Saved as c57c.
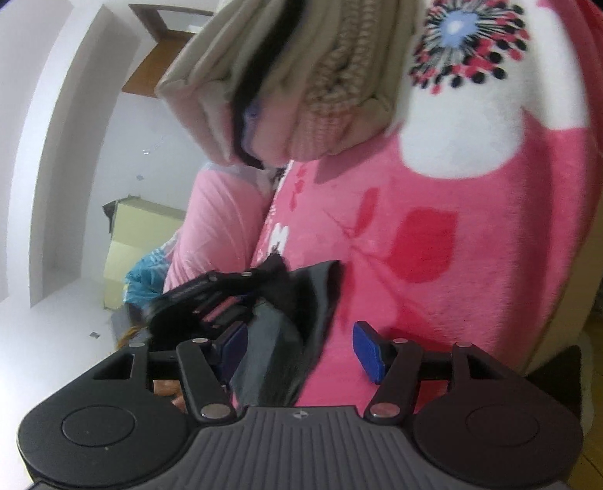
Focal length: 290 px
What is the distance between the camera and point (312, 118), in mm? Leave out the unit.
249
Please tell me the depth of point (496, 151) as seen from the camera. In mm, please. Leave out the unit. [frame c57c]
124
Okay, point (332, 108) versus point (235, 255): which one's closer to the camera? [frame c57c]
point (332, 108)
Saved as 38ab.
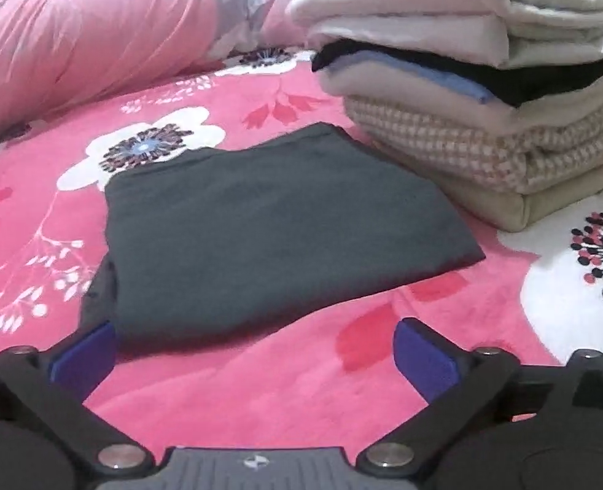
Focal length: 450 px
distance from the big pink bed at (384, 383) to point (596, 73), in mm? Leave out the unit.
277
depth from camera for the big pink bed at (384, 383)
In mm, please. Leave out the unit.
236
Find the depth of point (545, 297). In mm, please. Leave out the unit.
269
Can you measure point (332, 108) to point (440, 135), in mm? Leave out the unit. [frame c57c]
112
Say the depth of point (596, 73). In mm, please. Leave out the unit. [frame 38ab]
284
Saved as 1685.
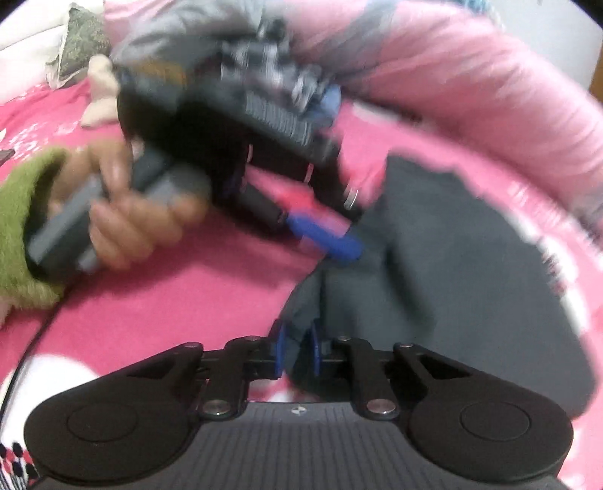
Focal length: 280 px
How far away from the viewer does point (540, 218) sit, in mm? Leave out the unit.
356
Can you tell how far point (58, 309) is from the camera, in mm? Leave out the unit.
136
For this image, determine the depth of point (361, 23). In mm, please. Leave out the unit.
366
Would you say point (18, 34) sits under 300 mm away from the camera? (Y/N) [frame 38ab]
N
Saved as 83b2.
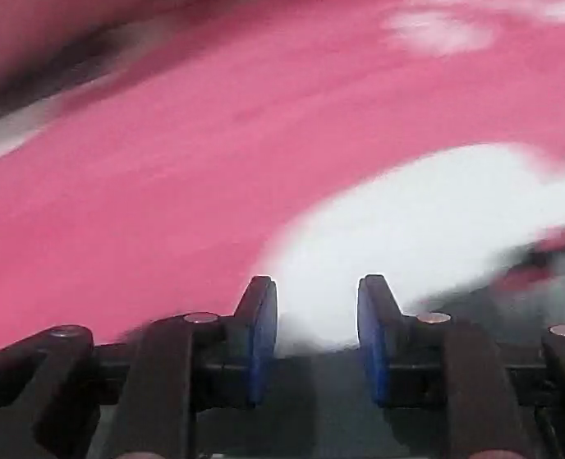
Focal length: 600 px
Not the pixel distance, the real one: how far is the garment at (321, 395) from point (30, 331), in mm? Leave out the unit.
129
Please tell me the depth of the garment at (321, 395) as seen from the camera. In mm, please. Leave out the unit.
156
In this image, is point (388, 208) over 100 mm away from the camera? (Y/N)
Y
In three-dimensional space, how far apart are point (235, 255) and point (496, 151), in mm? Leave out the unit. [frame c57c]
851
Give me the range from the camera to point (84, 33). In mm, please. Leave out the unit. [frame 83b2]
406
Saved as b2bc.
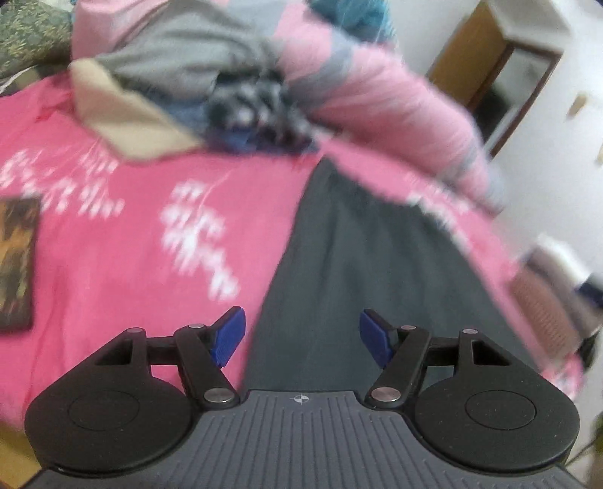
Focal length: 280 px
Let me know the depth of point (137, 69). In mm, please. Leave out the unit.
303
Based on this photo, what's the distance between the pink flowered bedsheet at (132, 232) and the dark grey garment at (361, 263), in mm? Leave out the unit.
277
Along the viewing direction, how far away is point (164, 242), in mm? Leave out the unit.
253
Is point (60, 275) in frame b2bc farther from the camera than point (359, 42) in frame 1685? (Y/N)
N
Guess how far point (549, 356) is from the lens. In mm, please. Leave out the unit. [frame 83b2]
87
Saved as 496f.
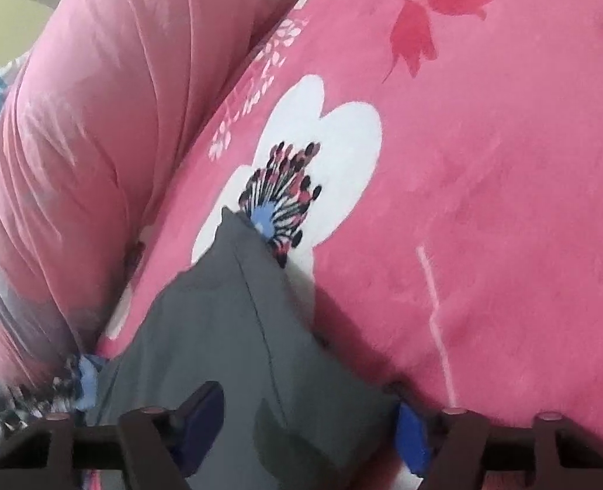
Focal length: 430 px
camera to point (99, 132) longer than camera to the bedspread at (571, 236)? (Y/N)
Y
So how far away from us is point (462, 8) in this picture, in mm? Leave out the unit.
211
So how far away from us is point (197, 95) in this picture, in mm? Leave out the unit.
501
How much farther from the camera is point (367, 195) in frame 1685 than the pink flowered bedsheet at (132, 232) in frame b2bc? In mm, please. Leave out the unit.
52
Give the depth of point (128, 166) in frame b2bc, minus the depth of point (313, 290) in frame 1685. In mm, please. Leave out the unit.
125
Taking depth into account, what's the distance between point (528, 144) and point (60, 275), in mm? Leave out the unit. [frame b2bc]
2424
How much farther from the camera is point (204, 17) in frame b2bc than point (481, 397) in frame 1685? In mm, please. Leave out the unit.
294
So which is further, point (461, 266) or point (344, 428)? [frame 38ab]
point (461, 266)
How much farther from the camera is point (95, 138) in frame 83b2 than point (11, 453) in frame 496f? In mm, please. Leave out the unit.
253
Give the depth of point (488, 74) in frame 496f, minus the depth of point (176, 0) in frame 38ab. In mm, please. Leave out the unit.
-566
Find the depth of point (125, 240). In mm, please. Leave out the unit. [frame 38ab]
344
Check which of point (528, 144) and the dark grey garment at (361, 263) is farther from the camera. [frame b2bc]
point (528, 144)
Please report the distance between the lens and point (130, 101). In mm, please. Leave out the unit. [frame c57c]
2207
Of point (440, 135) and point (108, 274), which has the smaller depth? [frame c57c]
point (440, 135)
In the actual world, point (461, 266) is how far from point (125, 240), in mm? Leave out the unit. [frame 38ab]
253
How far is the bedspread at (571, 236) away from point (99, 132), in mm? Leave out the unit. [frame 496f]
489
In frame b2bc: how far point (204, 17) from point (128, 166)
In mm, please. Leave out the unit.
308
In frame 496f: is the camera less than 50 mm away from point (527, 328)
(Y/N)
N
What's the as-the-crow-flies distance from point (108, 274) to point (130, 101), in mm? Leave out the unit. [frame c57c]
1645
